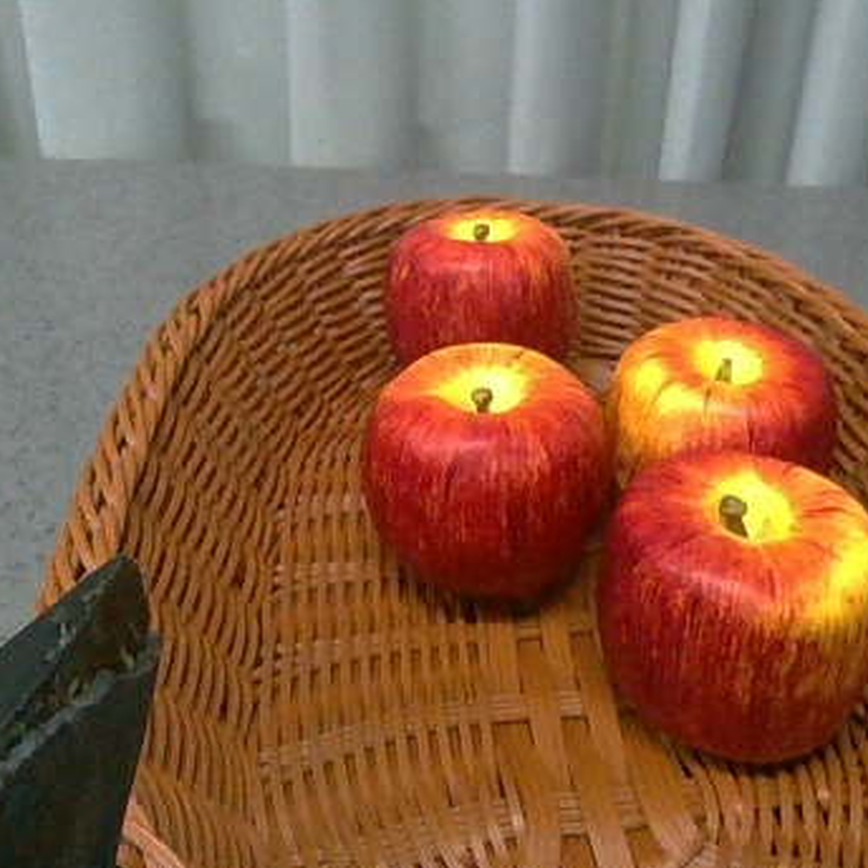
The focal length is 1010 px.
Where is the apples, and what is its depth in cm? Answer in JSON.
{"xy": [485, 470], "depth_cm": 26.1}
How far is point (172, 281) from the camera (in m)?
0.502
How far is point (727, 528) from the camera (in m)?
0.235
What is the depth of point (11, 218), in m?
0.574
